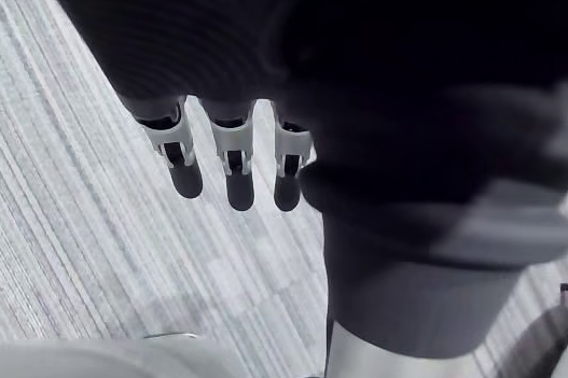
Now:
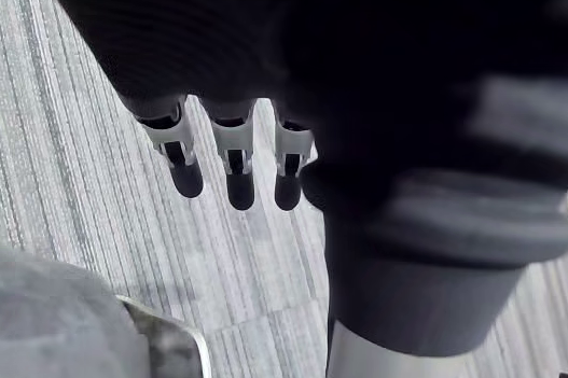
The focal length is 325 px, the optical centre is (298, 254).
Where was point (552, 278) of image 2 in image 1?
hidden
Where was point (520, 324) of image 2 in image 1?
hidden
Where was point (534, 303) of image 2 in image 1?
hidden
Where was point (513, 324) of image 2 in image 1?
hidden
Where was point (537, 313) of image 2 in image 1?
hidden
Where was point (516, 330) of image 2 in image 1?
hidden
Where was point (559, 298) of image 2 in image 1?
hidden
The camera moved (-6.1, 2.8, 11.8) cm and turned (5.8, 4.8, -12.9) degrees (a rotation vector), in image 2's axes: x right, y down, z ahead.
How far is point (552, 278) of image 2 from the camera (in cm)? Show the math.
In image 1: hidden, so can't triangulate
Estimated depth ≈ 89.2 cm
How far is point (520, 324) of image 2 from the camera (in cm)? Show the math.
In image 1: hidden, so can't triangulate
Estimated depth ≈ 77.0 cm
